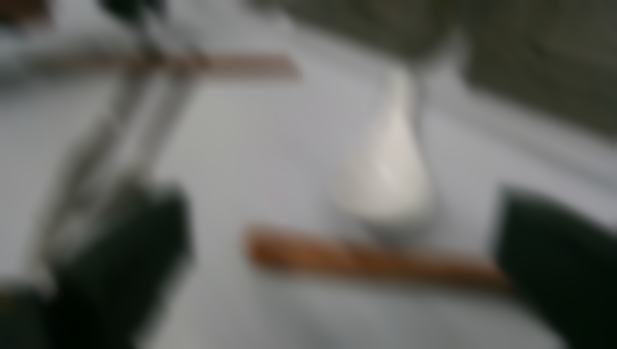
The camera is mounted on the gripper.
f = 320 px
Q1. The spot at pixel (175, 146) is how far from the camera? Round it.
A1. 20 cm

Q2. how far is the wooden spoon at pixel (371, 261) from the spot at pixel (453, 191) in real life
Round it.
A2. 6 cm

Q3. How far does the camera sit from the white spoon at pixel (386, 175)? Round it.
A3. 15 cm

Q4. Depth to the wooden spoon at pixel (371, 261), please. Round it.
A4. 13 cm

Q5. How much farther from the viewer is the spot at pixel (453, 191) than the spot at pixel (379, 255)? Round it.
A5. 2 cm

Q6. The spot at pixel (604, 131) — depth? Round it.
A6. 15 cm

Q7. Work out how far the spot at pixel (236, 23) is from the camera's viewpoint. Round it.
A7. 31 cm

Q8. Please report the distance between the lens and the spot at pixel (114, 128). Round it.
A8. 22 cm

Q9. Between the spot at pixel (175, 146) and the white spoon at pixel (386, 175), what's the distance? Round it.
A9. 13 cm

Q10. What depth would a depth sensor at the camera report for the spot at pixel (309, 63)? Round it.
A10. 24 cm

